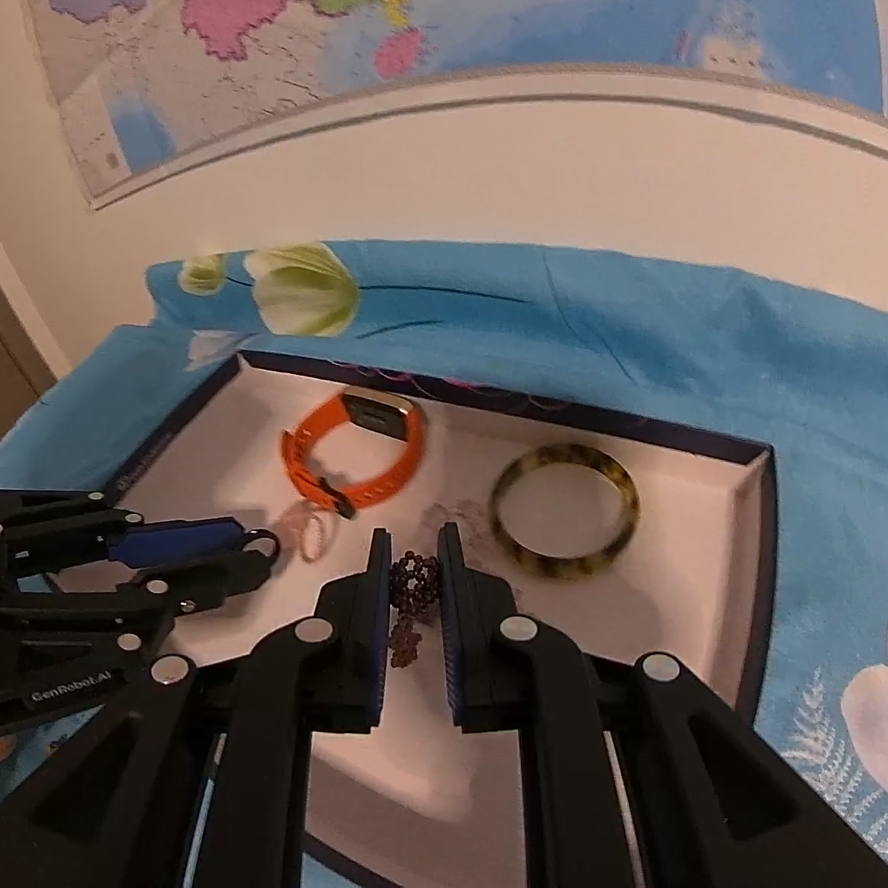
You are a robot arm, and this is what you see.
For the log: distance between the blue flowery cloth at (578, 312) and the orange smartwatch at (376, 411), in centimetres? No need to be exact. 13
